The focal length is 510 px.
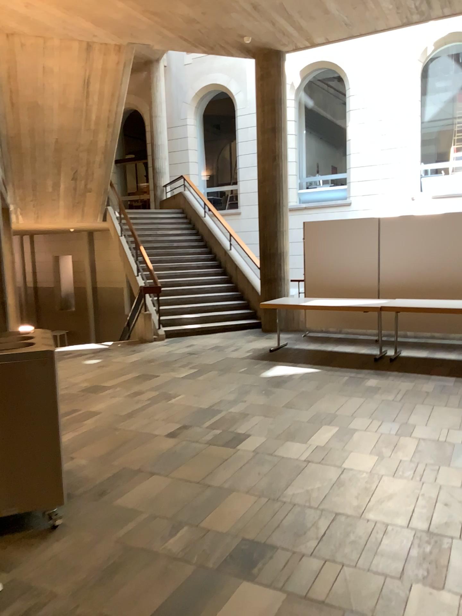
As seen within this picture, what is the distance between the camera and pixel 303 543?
8.54 ft

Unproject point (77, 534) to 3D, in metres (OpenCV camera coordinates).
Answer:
(-0.82, 1.25, 2.74)

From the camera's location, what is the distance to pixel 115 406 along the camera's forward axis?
494cm

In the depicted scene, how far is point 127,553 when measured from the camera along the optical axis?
8.39 feet

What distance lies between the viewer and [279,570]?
7.86ft

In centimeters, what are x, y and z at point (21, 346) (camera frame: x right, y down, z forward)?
(-123, 27, 301)

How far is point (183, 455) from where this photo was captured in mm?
3764

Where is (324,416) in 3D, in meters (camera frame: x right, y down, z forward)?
(0.83, 1.00, 4.46)

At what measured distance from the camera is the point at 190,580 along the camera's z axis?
2.34 m

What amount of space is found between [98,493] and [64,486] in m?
0.27

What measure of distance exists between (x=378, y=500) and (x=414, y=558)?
0.56m

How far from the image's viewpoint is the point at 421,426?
4.14m

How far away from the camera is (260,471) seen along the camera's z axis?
3.45 m

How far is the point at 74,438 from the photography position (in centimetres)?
416

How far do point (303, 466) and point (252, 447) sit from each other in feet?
1.60
